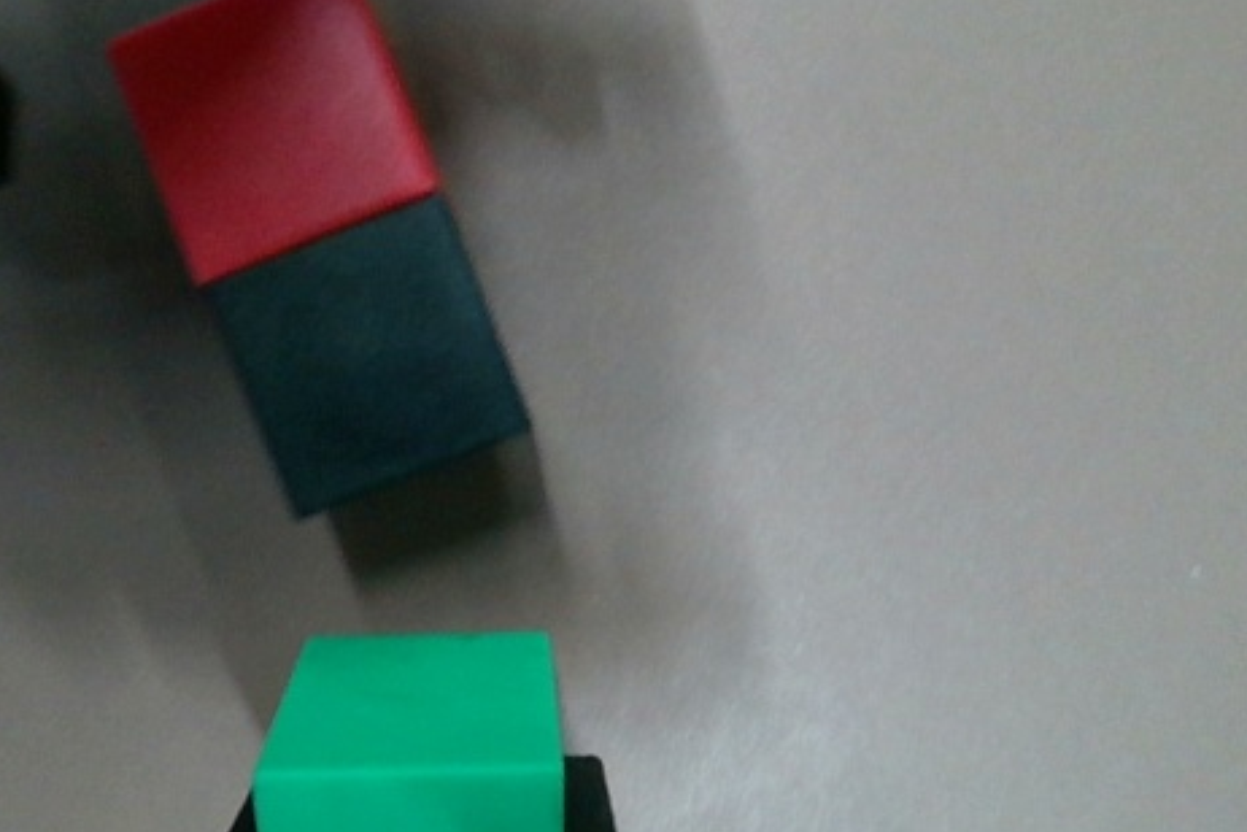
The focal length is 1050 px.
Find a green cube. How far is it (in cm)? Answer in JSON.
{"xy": [414, 765], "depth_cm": 11.5}
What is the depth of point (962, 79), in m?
0.170
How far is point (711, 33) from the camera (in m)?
0.170
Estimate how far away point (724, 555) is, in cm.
17.6
